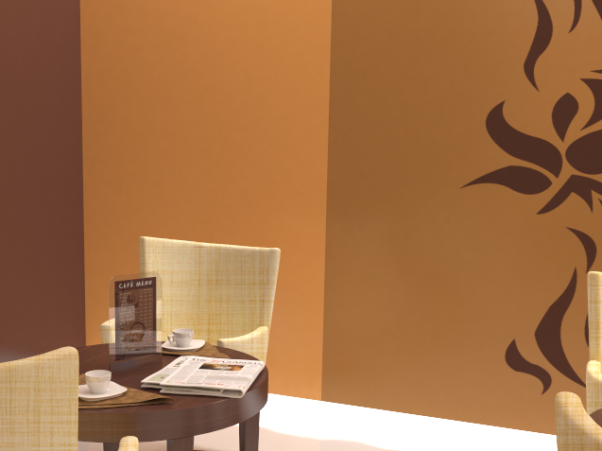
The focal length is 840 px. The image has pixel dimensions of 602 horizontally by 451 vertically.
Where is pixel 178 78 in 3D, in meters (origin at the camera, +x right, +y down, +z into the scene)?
(-0.66, -0.79, 4.63)

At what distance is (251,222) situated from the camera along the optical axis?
4.53 metres

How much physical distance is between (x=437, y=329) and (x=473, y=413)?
0.46 meters

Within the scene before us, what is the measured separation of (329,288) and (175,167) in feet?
3.62

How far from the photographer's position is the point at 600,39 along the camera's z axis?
12.3 feet

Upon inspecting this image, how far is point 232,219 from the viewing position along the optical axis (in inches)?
180

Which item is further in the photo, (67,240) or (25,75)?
(67,240)

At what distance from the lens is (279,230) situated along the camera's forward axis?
4.47m

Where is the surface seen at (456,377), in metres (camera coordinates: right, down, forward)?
(0.78, 0.76, 4.14)

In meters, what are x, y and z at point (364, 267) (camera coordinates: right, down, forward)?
(0.33, 0.21, 4.29)

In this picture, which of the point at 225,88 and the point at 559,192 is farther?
the point at 225,88

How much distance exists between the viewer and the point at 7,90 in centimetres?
436

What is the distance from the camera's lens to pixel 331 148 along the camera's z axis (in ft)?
14.1

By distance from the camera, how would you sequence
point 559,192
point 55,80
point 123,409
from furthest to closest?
point 55,80 > point 559,192 > point 123,409

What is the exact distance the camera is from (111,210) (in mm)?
4889

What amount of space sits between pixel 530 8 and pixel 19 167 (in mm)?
2683

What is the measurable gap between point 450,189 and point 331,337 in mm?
1007

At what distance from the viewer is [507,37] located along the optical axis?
3.91 meters

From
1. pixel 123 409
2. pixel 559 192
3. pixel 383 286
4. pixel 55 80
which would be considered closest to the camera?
pixel 123 409

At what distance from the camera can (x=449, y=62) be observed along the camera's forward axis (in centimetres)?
402

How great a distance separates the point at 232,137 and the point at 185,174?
351 mm

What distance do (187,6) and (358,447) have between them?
247 centimetres

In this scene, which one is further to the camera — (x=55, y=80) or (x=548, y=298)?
(x=55, y=80)
